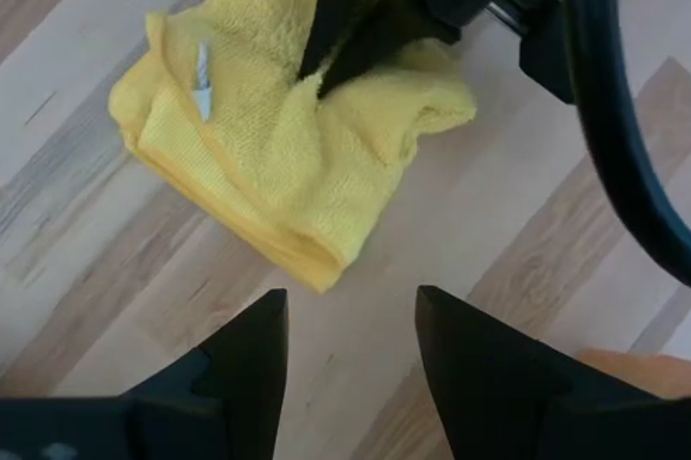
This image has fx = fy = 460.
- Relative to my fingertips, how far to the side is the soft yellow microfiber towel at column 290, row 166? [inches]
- left: 0.8 inches
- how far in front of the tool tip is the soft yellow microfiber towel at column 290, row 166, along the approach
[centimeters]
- 13.1 centimeters
